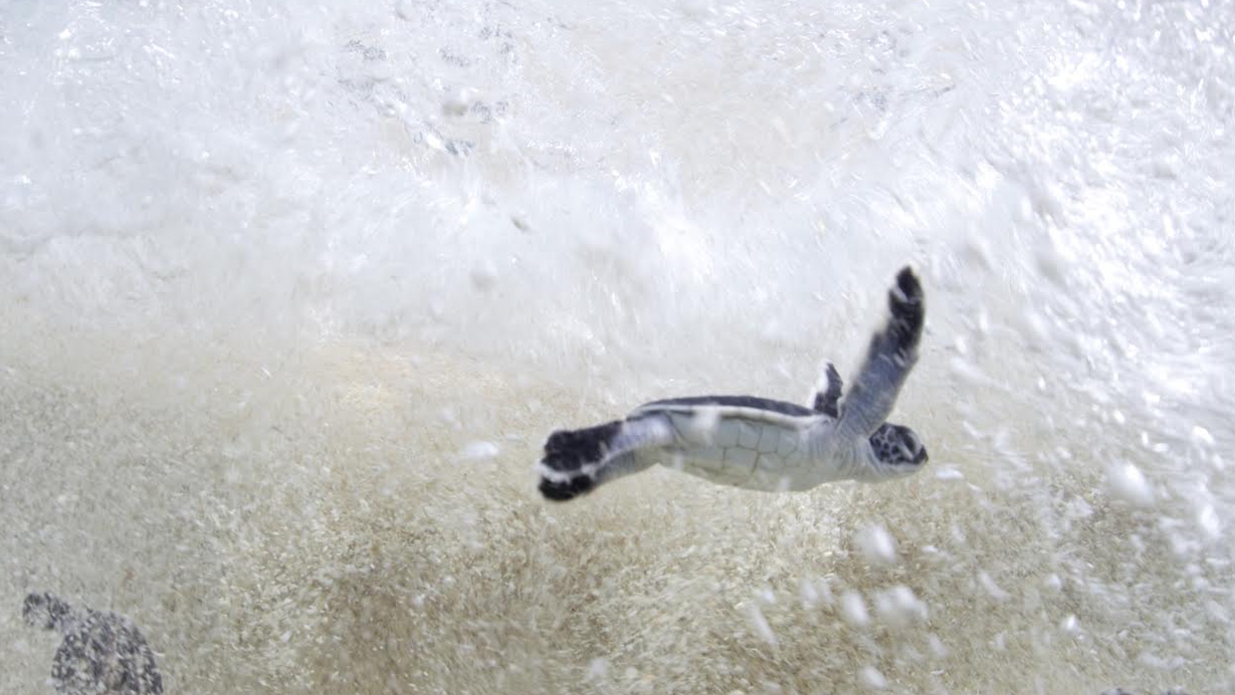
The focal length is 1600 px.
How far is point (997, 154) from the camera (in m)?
0.393
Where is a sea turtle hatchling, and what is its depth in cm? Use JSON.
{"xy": [764, 428], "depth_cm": 34.8}
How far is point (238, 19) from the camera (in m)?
0.425
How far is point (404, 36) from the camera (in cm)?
41.5
